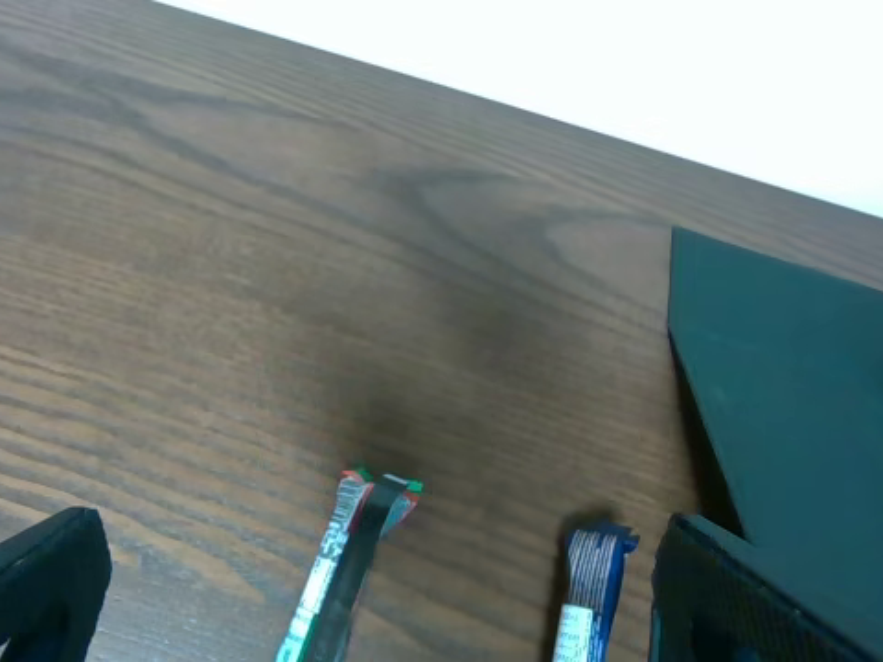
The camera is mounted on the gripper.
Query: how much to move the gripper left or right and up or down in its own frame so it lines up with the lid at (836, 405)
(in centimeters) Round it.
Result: 27 cm to the right, 12 cm down
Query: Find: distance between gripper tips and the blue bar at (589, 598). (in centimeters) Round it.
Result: 21 cm
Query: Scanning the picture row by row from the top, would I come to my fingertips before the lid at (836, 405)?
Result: no
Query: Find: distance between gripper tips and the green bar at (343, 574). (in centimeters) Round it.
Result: 17 cm
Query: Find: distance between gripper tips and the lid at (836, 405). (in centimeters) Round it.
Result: 37 cm
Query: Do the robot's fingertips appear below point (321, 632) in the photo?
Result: no
